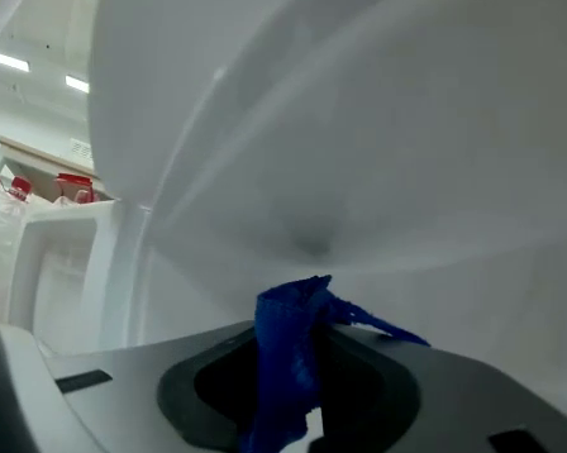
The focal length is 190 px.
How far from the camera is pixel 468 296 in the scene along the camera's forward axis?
0.096 meters

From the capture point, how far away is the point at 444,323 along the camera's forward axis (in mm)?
106

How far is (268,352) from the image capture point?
0.079 metres

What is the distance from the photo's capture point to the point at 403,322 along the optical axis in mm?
132
